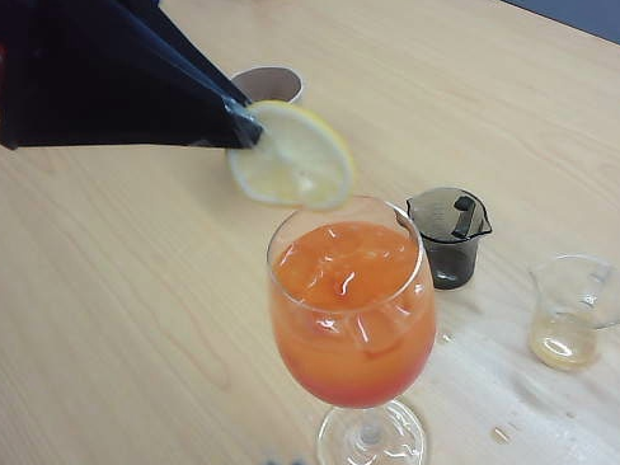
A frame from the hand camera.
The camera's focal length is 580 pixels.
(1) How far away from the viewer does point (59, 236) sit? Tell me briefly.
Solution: Looks like 56.0cm.
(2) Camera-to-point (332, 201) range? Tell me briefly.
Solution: I'd estimate 22.3cm.
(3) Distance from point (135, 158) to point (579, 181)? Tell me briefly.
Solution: Approximately 44.6cm.
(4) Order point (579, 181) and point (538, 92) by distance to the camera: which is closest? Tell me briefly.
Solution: Point (579, 181) is the nearer one.
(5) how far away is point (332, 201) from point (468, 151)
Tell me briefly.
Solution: Roughly 38.0cm in a straight line.
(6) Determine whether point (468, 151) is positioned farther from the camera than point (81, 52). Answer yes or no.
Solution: Yes.
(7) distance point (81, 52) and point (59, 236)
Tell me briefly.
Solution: I get 41.7cm.
